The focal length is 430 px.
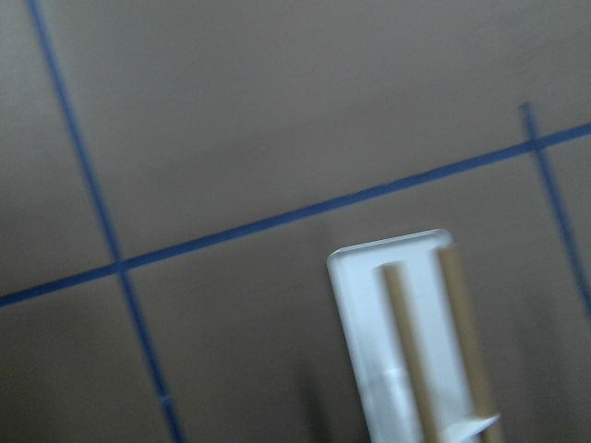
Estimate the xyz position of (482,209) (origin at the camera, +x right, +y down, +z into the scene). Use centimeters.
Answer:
(16.7, -1.3, 38.5)

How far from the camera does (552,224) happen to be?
1.250 feet

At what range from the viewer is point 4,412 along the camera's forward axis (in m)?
0.42

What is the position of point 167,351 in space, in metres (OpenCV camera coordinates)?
(-0.122, 0.122, 0.410)

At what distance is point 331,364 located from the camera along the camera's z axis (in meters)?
0.40

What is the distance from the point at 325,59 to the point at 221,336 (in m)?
0.28

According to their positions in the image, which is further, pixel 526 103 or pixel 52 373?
pixel 52 373

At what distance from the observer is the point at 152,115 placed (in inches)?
15.95

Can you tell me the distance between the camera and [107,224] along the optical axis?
411 mm

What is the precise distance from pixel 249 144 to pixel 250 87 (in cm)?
5.3

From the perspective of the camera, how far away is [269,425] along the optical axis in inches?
15.93

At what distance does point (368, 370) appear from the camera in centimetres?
39.4

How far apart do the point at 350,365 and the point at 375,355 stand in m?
0.03

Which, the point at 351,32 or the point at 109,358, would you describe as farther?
the point at 109,358

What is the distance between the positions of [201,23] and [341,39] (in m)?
0.13

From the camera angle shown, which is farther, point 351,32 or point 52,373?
point 52,373

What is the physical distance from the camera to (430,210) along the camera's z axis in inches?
15.29

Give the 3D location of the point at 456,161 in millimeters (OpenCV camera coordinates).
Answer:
(144, -57, 385)

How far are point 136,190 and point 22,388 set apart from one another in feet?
0.75

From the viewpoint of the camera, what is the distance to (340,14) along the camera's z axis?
39.0cm

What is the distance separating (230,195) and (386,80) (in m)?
0.18
